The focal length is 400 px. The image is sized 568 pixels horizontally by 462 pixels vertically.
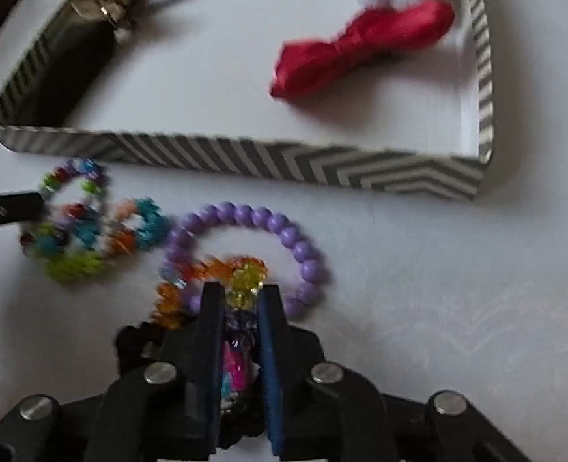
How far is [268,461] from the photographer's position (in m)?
0.15

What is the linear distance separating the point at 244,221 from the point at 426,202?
3.35 inches

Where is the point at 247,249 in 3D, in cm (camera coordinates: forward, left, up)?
(18.5, 1.7, -0.9)

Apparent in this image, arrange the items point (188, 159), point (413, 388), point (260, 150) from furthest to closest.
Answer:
point (188, 159) > point (260, 150) > point (413, 388)

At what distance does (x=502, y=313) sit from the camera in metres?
0.15

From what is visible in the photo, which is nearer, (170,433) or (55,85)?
(170,433)

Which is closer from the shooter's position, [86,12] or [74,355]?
[74,355]

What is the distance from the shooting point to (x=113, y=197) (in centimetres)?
21.6

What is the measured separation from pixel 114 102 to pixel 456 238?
0.756 feet

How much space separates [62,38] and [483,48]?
29.5 centimetres

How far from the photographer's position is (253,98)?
22.0 cm

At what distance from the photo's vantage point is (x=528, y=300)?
0.15 meters

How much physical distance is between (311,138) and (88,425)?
0.17m

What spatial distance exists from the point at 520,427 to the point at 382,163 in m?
0.13

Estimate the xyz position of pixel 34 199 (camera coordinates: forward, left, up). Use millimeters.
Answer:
(215, 156, 17)

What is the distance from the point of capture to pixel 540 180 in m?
0.16

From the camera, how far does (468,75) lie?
0.18 meters

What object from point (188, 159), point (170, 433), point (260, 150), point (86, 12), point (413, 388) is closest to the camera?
point (170, 433)

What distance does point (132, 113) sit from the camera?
240 millimetres

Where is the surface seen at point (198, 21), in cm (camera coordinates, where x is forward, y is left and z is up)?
(26.2, 6.0, 15.5)

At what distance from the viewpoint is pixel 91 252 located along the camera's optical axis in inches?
7.66
